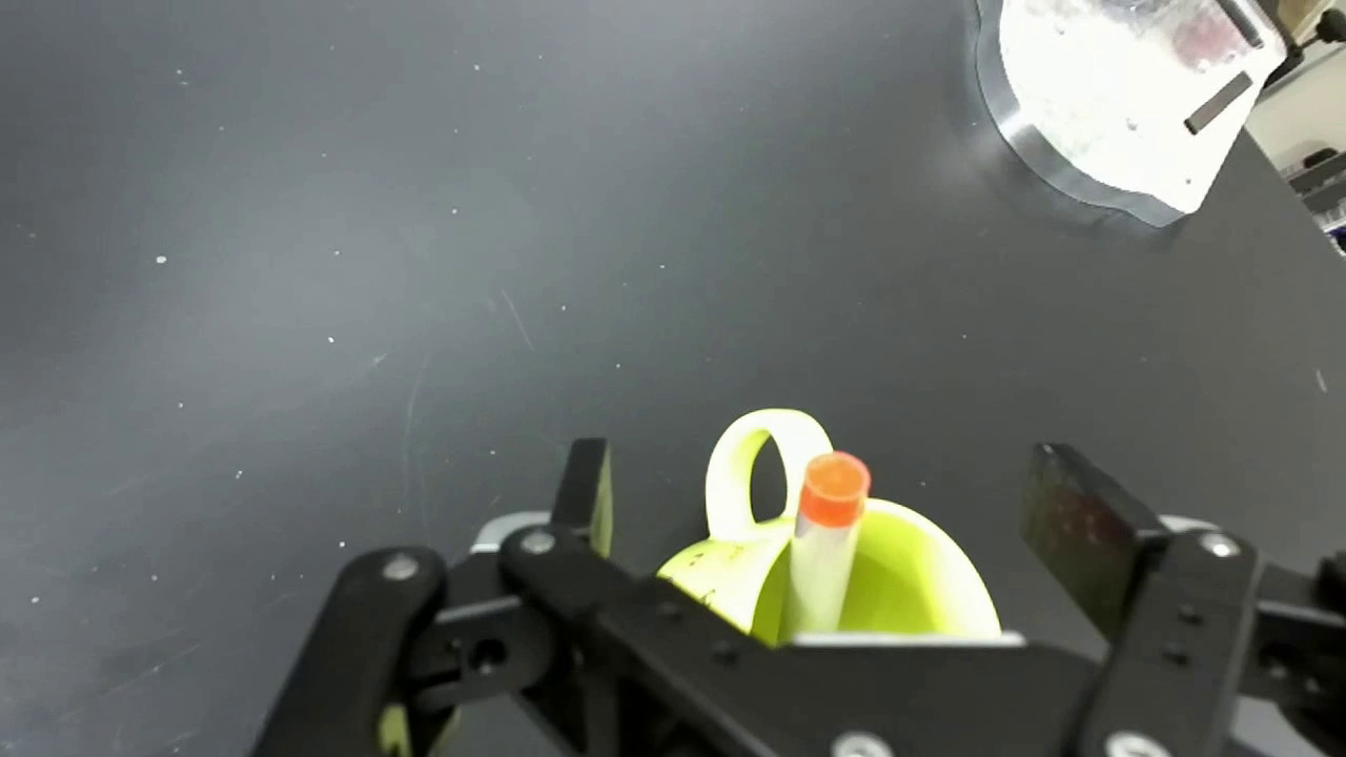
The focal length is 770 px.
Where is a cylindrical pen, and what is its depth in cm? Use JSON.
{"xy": [830, 540], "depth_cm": 19.2}
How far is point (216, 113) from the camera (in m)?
0.28
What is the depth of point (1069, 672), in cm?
9.1
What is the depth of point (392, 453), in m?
0.27
